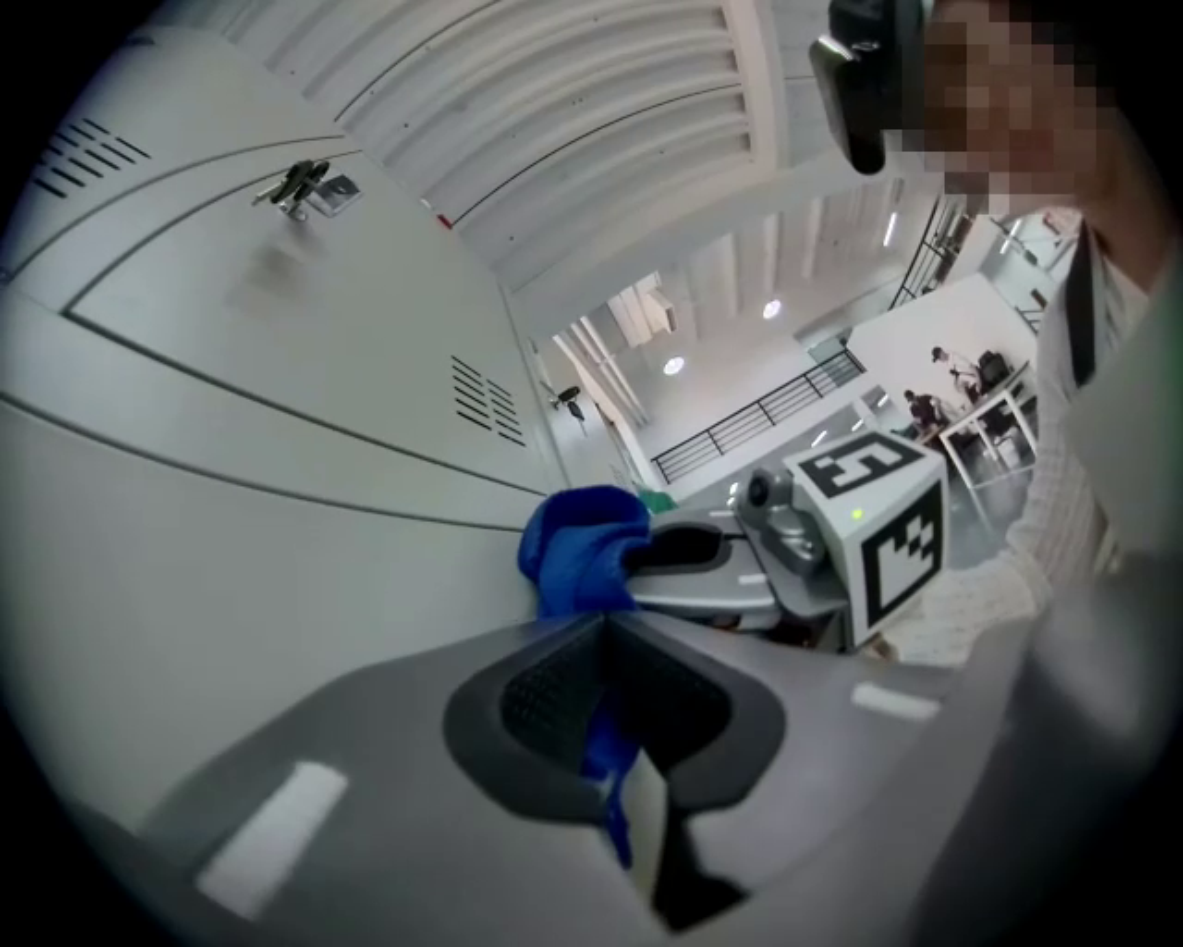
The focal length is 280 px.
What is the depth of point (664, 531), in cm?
16.4
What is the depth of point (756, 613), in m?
0.101
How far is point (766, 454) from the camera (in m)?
5.124
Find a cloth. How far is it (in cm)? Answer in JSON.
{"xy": [577, 541], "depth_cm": 12.0}
